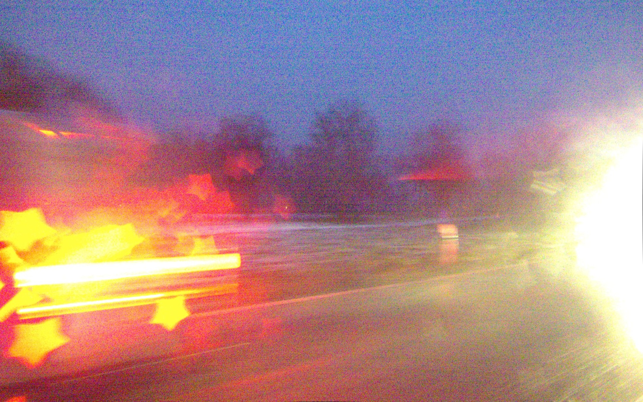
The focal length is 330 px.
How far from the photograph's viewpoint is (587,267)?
8.20 m

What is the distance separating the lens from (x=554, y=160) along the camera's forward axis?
38664 mm

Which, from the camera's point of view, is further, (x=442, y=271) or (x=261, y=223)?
(x=442, y=271)

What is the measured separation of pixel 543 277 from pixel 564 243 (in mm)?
5877

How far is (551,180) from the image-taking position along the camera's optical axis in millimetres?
39388

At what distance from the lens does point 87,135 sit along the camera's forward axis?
6.26ft

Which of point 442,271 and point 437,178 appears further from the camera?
point 437,178

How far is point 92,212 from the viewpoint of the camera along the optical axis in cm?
187

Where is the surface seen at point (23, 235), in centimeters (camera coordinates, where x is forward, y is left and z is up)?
(173, 158, -16)

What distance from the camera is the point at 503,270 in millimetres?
7762

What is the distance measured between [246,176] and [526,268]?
8080 mm

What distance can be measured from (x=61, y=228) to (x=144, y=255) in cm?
44

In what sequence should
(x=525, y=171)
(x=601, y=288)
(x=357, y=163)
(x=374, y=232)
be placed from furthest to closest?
1. (x=525, y=171)
2. (x=357, y=163)
3. (x=374, y=232)
4. (x=601, y=288)

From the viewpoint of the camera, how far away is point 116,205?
1968 millimetres

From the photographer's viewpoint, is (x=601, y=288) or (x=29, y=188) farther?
(x=601, y=288)

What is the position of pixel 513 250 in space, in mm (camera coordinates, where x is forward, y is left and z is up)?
(9979, -5723, -1372)

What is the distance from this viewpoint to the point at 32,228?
5.78ft

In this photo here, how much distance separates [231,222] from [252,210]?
0.17 metres

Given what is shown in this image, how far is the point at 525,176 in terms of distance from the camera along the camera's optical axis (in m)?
45.7

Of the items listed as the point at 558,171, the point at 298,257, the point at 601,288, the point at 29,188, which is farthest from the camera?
the point at 558,171

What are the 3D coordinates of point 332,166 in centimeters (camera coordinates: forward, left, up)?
(2467, -65, 266)

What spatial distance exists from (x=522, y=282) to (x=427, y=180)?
34411mm

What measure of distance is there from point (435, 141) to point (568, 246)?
77.8 feet
